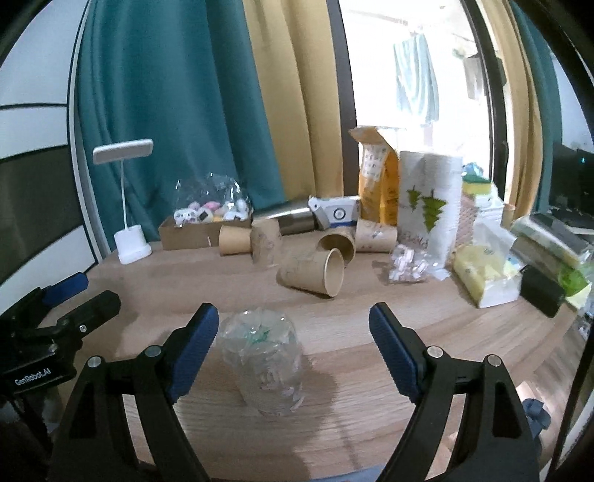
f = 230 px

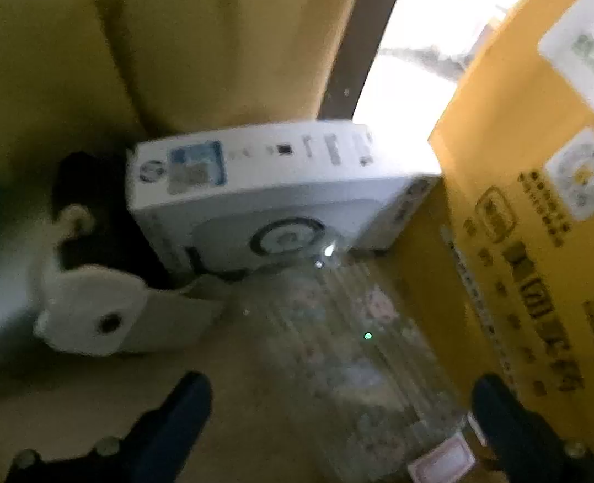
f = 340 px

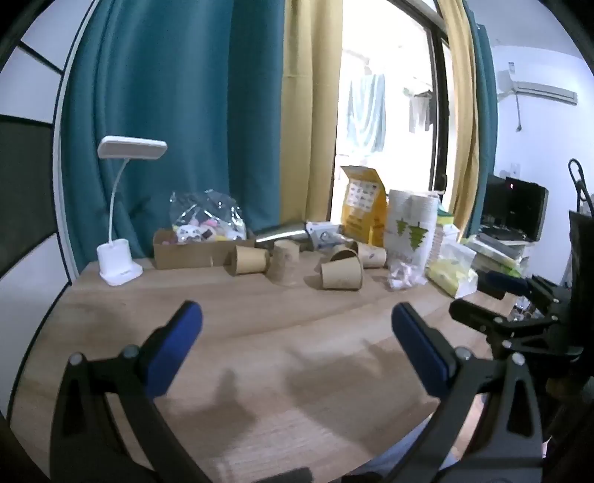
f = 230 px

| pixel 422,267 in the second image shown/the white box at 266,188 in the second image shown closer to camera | The white box at 266,188 in the second image shown |
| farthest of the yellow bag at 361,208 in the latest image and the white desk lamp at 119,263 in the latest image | The yellow bag |
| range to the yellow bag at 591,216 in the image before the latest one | 6.8 cm |
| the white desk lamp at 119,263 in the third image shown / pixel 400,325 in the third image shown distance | 56.4 cm |
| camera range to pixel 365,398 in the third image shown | 22.5 cm |
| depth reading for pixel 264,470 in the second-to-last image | 12.7 cm |
